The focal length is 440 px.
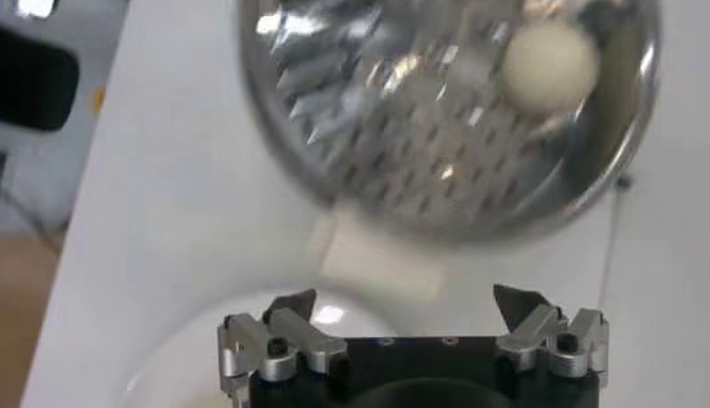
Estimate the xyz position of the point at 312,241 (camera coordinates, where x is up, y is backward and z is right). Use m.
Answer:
(-0.039, -0.472, -0.044)

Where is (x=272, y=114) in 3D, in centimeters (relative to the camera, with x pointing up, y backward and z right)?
(6.5, -32.4, -5.9)

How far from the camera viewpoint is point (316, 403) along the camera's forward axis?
5.48 inches

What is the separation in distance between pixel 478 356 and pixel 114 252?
0.398 m

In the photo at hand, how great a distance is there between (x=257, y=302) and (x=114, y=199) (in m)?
0.170

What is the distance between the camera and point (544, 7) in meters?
0.332

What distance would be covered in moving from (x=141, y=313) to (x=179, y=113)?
199 millimetres

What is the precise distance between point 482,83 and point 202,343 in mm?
356

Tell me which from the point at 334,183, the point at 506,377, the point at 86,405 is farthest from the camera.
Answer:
the point at 86,405

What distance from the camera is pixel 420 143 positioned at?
344 millimetres

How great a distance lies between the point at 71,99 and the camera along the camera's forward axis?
2.917 feet

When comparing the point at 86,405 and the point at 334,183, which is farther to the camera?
the point at 86,405

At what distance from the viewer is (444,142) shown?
1.136ft

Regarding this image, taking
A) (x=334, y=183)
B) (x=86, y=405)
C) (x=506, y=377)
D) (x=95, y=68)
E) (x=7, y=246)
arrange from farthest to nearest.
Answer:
(x=7, y=246), (x=95, y=68), (x=86, y=405), (x=334, y=183), (x=506, y=377)

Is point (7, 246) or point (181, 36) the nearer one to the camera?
point (181, 36)

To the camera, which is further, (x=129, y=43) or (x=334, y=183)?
(x=129, y=43)

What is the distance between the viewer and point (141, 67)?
448mm

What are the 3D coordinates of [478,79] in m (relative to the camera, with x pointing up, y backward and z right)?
(0.102, -0.353, 0.101)

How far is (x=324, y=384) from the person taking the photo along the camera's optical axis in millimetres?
148

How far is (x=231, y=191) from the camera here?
1.509ft

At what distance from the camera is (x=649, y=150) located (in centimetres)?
48.2

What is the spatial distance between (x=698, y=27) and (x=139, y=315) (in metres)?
0.669

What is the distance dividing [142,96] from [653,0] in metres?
0.446
